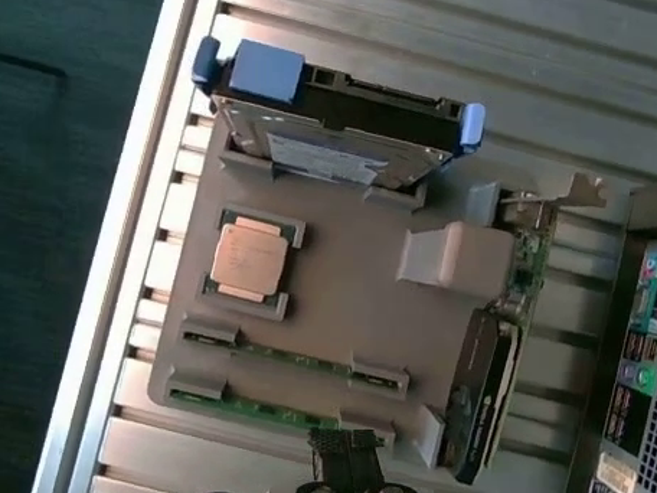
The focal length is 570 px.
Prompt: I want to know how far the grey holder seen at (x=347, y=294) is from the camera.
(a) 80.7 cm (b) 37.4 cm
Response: (b) 37.4 cm

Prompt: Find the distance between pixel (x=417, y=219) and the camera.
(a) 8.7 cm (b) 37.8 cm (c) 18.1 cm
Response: (b) 37.8 cm

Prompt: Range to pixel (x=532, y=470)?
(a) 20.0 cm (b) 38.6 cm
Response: (b) 38.6 cm

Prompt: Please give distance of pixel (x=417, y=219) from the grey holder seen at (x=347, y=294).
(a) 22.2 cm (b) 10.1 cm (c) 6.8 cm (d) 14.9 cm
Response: (c) 6.8 cm

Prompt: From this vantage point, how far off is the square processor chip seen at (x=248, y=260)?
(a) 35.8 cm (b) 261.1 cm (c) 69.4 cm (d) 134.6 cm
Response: (a) 35.8 cm

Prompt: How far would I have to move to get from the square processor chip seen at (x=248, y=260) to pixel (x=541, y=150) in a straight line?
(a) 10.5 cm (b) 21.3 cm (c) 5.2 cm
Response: (b) 21.3 cm

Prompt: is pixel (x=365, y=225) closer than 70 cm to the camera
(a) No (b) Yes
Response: (b) Yes

